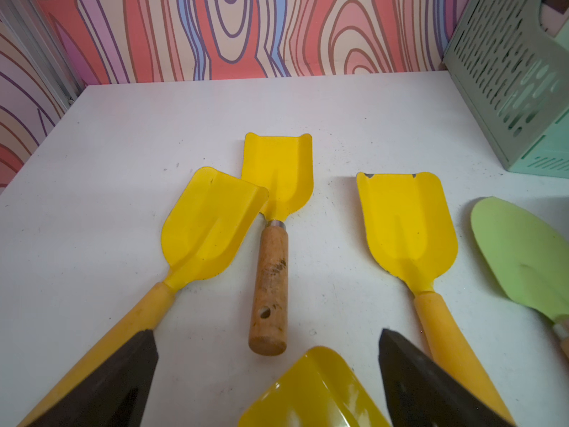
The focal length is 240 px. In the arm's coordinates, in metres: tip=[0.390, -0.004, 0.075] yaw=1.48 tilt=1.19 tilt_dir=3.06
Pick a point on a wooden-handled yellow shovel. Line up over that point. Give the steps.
Wooden-handled yellow shovel: at (270, 236)
Where the gripper would land: (266, 374)
Gap right in the image ≈ 0.005 m
Gap up in the image ≈ 0.078 m
Image right, in the arm's axes = (cos(yaw), sin(yaw)) = (cos(1.48), sin(1.48)) = (0.091, 0.996)
Image up, in the arm's axes = (-sin(yaw), cos(yaw)) = (-0.996, 0.091)
Move = gap right × image right + gap up × image up = 0.005 × (0.091, 0.996) + 0.078 × (-0.996, 0.091) = (-0.077, 0.012) m
Target = tip + move = (0.390, -0.004) + (-0.077, 0.012) = (0.313, 0.008) m
Length of the move = √((-0.077)² + 0.012²) = 0.078 m
Lined up already (within 0.02 m)? 0.078 ≥ 0.02, so no
